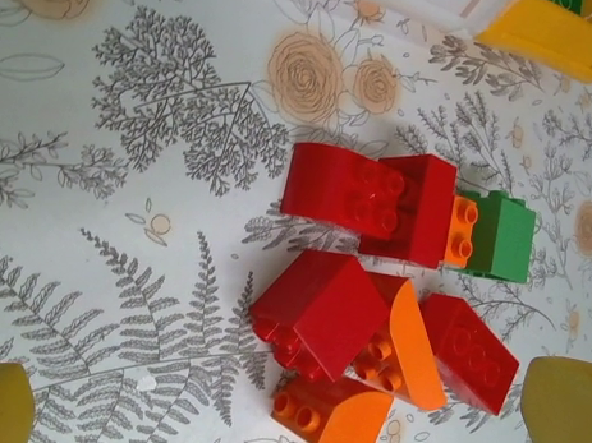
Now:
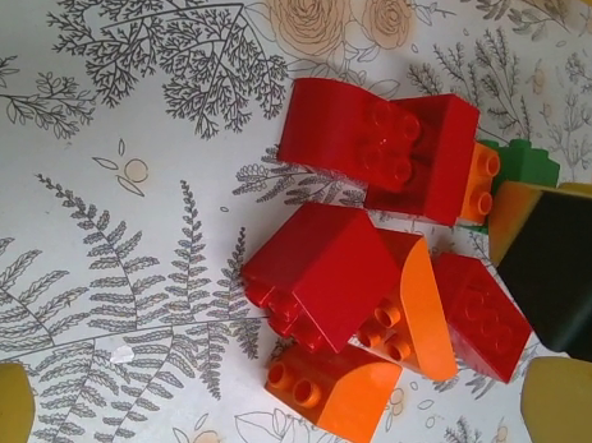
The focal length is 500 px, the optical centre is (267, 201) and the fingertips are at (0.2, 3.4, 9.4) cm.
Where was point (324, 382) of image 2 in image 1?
[323, 409]
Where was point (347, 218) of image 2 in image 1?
[341, 263]
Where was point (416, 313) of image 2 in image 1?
[405, 347]
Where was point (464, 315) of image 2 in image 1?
[453, 350]
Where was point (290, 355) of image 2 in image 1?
[293, 386]
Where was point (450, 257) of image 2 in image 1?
[438, 297]
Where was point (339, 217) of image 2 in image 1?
[334, 262]
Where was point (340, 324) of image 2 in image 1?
[336, 356]
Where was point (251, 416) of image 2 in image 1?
out of view
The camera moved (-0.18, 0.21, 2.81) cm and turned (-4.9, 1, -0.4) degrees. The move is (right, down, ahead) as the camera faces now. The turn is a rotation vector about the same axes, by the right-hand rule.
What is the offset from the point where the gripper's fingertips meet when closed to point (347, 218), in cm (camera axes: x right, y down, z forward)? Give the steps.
Match in image 1: (341, 263)
Lens distortion: small
Without the rotation = (341, 263) rotated by (4.9, -1, 0.4) degrees = (331, 220)
Shift in x = 331 − 347 = -16 px
Pixels from centre = 331 − 267 = 64 px
Depth = (focal length × move right − pixels from centre × move ahead) ÷ shift = (500 × (-0.18) − 64 × 2.81) ÷ (-16) = (-90 − 179.84) ÷ (-16) = -269.84 ÷ (-16) = 16.9 cm
Right of the camera = (x − centre x) × depth ÷ focal length = (347 − 267) × 16.9 ÷ 500 = 2.7 cm
Down from the camera = (y − centre y) × depth ÷ focal length = (218 − 201) × 16.9 ÷ 500 = 0.6 cm
Offset = (right, down, depth) − fingertips = (2.7, 0.6, 16.9) − (0.2, 3.4, 9.4) = (2.5, -2.8, 7.5) cm
Would the fingertips close on that exact spot? no
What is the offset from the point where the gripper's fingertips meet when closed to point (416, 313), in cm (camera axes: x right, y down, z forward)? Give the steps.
Match in image 1: (405, 347)
Lens distortion: small
Without the rotation = (405, 347) rotated by (4.9, -1, 0.4) degrees = (392, 302)
Shift in x = 392 − 416 = -24 px
Pixels from centre = 392 − 267 = 125 px
Depth = (focal length × move right − pixels from centre × move ahead) ÷ shift = (500 × (-0.18) − 125 × 2.81) ÷ (-24) = (-90 − 351.25) ÷ (-24) = -441.25 ÷ (-24) = 18.4 cm
Right of the camera = (x − centre x) × depth ÷ focal length = (416 − 267) × 18.4 ÷ 500 = 5.5 cm
Down from the camera = (y − centre y) × depth ÷ focal length = (313 − 201) × 18.4 ÷ 500 = 4.1 cm
Offset = (right, down, depth) − fingertips = (5.5, 4.1, 18.4) − (0.2, 3.4, 9.4) = (5.3, 0.7, 9.0) cm
Would the fingertips close on that exact spot? no
